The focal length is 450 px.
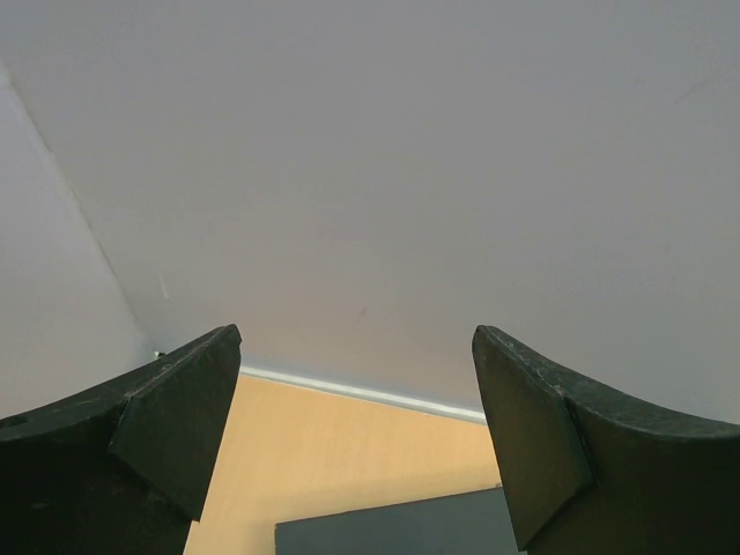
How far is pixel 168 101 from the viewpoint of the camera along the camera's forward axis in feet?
0.801

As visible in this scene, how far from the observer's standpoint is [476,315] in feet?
1.131

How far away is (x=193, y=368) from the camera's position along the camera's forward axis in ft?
0.373

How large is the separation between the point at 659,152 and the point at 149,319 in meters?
0.422

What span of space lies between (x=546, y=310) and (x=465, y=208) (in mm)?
110

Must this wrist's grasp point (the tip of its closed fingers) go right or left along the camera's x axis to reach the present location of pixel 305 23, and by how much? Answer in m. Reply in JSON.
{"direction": "left", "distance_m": 0.025}

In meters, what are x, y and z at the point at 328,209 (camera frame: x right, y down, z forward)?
(-0.028, -0.047, 0.287)

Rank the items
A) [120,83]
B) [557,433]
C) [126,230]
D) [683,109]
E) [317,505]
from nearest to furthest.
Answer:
[557,433], [683,109], [120,83], [126,230], [317,505]

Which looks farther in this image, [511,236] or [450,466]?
[450,466]

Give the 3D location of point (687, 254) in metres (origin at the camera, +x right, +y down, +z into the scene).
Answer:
(0.186, -0.017, 0.266)

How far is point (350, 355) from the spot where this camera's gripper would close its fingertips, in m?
0.277

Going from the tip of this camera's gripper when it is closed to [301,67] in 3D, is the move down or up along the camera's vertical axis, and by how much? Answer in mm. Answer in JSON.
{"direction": "up", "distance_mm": 121}

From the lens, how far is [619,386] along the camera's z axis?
384mm

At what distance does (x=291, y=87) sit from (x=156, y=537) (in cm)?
20.3

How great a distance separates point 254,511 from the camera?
379mm

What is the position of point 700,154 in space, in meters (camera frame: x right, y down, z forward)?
(0.159, -0.063, 0.218)

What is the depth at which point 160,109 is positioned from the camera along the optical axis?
24.9cm

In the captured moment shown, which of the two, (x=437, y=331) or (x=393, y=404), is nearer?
(x=437, y=331)

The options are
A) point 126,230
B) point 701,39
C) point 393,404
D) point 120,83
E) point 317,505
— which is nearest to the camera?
point 701,39

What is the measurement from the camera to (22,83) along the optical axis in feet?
0.818

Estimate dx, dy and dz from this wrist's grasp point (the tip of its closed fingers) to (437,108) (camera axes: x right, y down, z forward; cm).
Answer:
(3.8, -10.3, 7.4)

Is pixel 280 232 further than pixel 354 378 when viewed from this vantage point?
No

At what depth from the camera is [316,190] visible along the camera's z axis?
0.909 feet

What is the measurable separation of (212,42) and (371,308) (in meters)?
0.213

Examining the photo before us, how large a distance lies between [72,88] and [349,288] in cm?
21.1

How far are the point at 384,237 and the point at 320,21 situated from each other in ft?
0.441

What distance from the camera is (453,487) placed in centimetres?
41.4
